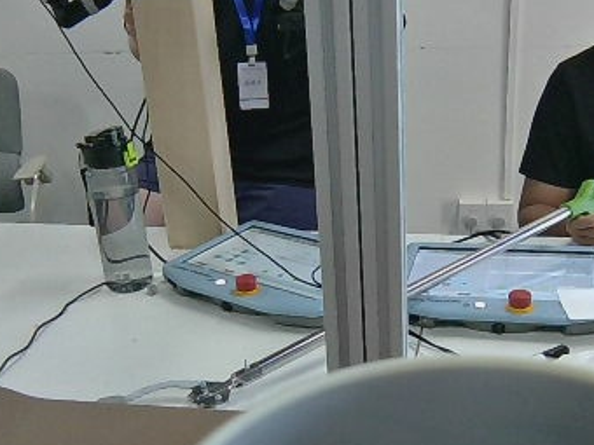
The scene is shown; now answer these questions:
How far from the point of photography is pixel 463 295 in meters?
1.03

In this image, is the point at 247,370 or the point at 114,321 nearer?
the point at 247,370

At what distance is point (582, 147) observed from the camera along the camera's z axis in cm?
141.4

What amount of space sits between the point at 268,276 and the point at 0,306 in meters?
0.39

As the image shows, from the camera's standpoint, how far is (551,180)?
1.45 metres

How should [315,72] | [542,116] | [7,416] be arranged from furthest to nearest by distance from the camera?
[542,116], [7,416], [315,72]

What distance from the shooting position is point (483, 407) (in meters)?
0.12

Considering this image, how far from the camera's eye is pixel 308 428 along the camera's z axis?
0.12 m

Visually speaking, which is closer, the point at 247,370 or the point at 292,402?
the point at 292,402

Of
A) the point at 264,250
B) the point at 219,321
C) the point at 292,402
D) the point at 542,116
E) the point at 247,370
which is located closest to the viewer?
the point at 292,402

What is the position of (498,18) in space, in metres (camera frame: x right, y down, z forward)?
(0.579, -0.585, 2.328)

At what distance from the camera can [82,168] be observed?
1.16 metres

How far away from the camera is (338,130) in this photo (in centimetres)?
55.4

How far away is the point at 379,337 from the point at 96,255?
0.83 metres

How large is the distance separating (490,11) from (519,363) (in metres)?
2.35

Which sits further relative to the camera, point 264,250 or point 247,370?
point 264,250

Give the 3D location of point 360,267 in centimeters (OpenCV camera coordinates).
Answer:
(4.7, 3.3, 58.7)

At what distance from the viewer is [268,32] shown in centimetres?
154.5

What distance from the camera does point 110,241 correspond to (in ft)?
3.85

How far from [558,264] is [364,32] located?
2.256ft

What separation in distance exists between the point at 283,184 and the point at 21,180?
1090mm

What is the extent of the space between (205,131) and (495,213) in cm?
146.4

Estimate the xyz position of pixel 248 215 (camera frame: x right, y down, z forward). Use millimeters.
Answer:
(-91, -12, 1574)
